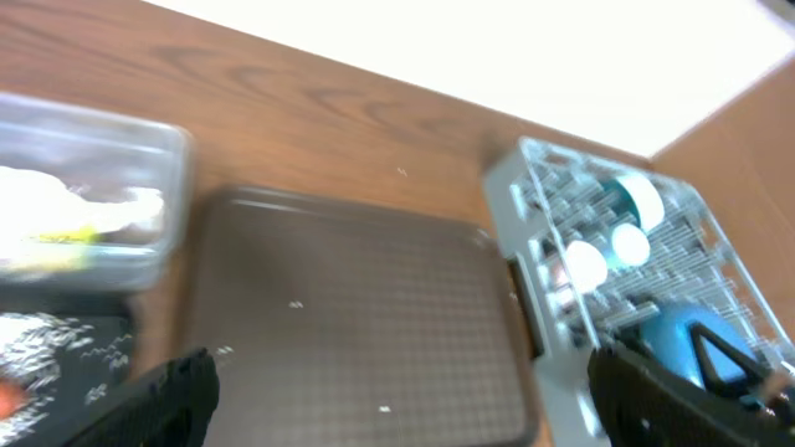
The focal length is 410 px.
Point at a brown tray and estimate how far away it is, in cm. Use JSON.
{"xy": [352, 320], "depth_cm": 45.1}
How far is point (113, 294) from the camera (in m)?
0.362
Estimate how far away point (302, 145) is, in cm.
55.0
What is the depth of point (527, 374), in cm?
51.5
